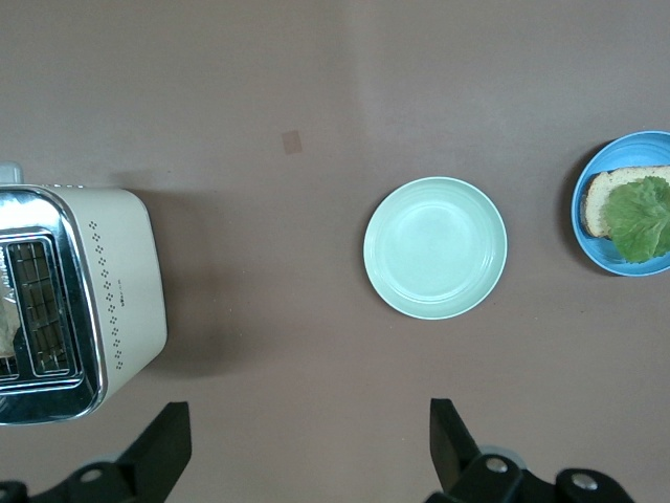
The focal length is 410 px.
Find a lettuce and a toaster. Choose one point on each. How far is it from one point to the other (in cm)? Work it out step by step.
Lettuce: pixel (635, 210), depth ≈ 54.6 cm
Toaster: pixel (82, 308), depth ≈ 40.9 cm
Offset across the image ≈ 67.5 cm
Depth offset = 54.6 - 40.9 = 13.7 cm
Total distance = sqrt(offset across the image^2 + depth offset^2) = sqrt(67.5^2 + 13.7^2) = 68.9 cm
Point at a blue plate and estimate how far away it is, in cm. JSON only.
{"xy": [645, 147], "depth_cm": 55.7}
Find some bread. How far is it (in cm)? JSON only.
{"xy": [605, 180], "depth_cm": 55.6}
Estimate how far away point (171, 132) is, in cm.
55.7
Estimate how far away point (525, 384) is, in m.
0.616
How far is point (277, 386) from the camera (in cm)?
61.5
